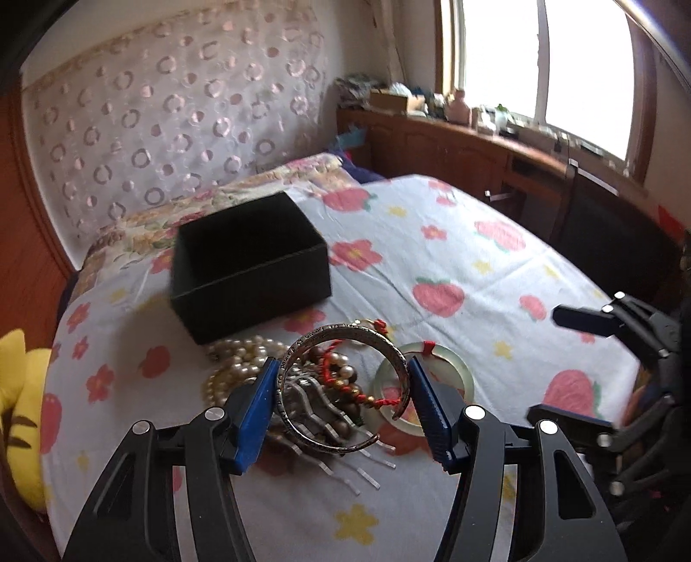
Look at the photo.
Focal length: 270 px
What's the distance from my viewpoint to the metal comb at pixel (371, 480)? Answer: 5.1in
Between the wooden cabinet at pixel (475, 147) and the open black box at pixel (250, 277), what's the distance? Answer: 55.1in
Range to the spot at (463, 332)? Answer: 8.1in
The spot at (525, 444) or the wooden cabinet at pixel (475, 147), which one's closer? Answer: the spot at (525, 444)
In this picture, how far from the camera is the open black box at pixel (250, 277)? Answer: 7.1in
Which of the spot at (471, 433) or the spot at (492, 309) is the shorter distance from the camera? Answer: the spot at (471, 433)
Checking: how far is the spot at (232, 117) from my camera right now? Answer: 59.0in
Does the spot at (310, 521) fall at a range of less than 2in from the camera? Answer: no
